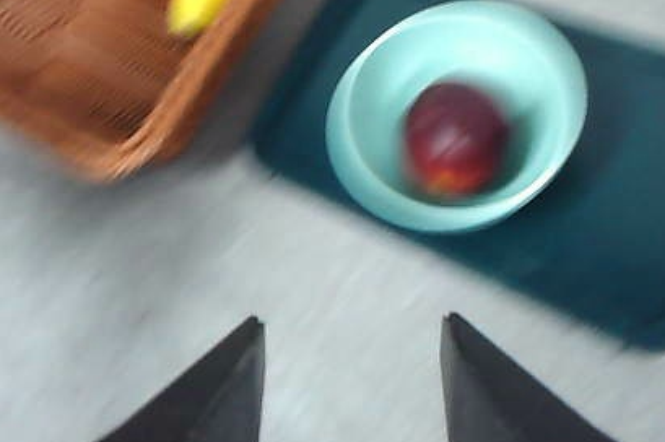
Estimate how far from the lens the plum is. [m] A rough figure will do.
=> 0.36 m.
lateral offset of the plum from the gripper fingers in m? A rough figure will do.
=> Just about 0.05 m right.
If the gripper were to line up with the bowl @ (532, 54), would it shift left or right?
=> The answer is right.
